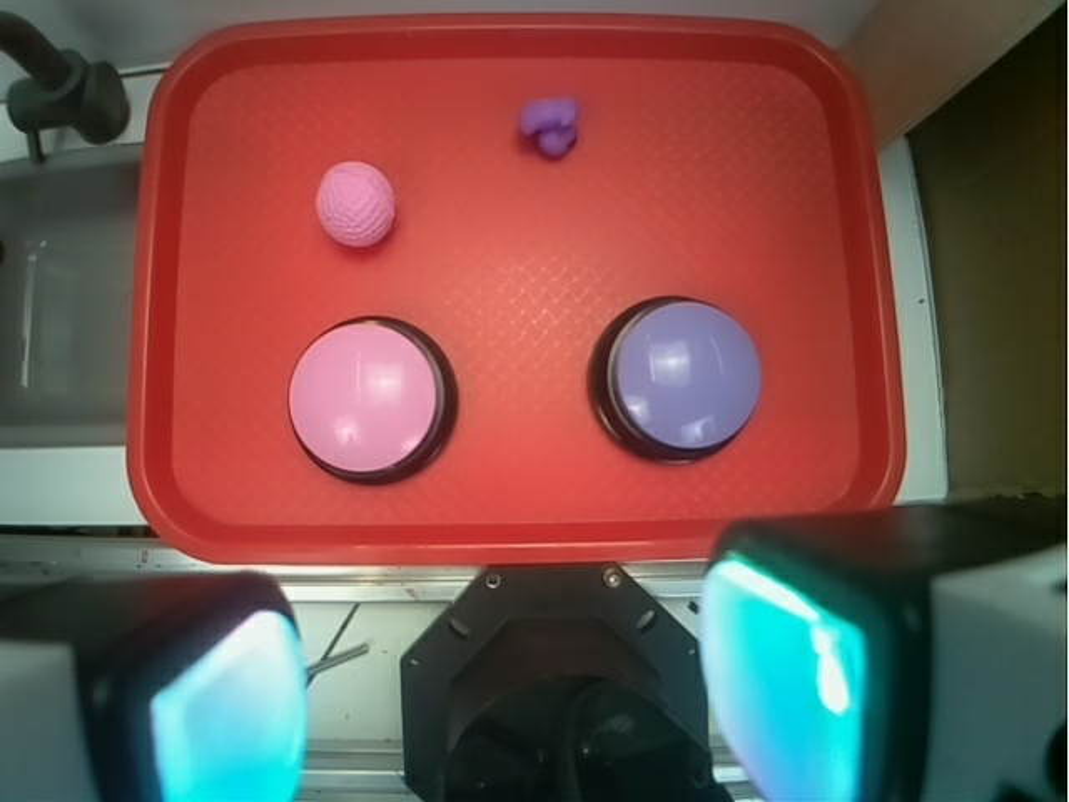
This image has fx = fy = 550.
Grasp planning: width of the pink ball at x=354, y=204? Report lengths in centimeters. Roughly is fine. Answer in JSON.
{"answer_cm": 4}

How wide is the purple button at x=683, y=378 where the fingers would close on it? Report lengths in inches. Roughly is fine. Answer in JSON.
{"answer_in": 3}

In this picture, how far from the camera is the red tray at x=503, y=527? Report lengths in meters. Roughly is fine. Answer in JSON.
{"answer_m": 0.29}

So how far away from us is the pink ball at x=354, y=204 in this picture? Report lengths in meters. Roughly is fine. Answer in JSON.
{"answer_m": 0.28}

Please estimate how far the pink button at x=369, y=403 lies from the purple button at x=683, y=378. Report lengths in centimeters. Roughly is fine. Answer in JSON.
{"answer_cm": 15}

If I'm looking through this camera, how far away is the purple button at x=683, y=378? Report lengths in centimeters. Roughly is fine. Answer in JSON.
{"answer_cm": 27}

